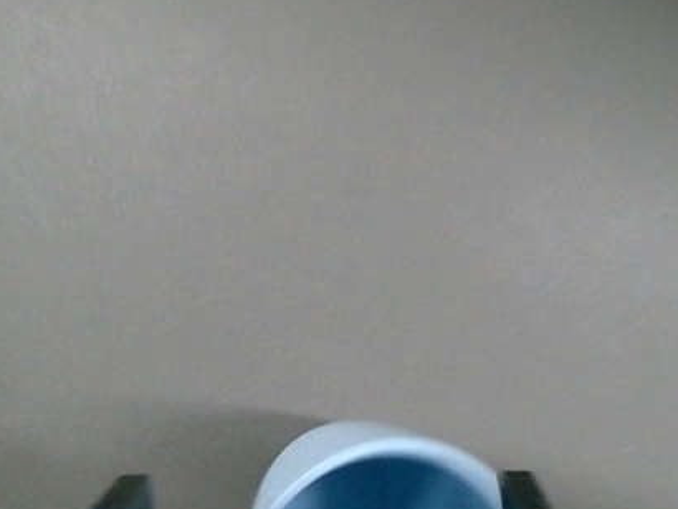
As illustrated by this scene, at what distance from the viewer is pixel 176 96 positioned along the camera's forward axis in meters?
0.266

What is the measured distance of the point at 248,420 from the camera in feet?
0.861

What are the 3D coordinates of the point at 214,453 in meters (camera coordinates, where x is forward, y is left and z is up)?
(0.260, 0.051, -0.081)

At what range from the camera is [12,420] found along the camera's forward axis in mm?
253

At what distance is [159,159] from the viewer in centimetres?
26.4

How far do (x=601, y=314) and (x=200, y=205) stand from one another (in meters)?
0.180

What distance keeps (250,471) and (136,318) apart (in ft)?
0.255

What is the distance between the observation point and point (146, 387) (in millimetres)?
259

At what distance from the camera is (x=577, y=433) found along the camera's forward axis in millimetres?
277

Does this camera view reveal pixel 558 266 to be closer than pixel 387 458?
No

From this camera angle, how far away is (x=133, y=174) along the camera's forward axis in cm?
26.3

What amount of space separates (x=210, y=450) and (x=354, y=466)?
5.9 centimetres

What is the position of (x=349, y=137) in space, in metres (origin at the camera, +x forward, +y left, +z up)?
(0.273, -0.005, 0.049)

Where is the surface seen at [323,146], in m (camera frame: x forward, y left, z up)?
(0.272, 0.006, 0.045)

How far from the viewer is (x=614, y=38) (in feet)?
0.947

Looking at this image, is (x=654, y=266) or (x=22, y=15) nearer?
(x=22, y=15)

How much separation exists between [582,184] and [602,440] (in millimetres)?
115

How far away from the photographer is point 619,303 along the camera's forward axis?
282 millimetres

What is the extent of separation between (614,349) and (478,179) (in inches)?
3.87

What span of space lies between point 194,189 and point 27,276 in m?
0.073
